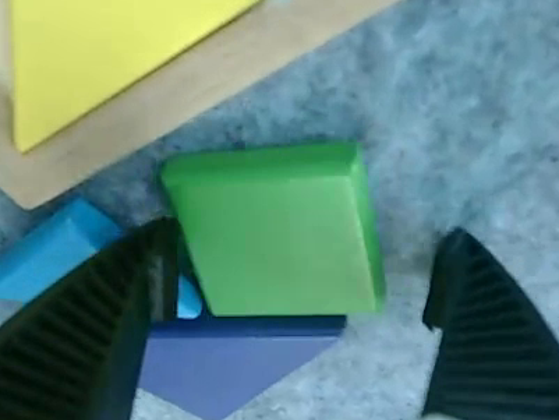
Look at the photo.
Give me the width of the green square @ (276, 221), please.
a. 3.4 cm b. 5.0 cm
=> a
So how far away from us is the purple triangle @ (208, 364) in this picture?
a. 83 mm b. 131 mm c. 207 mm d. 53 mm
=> b
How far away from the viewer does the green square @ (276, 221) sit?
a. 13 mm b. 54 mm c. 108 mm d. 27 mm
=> c
